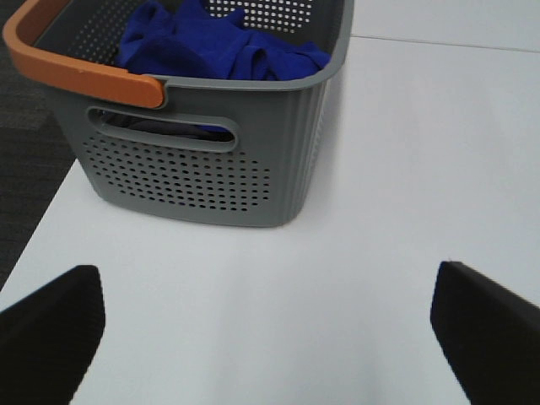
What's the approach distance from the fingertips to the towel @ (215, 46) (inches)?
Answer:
16.0 in
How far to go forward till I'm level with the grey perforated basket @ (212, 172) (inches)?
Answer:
9.4 in
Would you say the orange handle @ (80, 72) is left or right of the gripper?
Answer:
Left
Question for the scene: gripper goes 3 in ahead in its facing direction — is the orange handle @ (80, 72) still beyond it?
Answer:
Yes
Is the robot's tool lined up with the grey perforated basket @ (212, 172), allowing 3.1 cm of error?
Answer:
No
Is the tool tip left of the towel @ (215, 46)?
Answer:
No
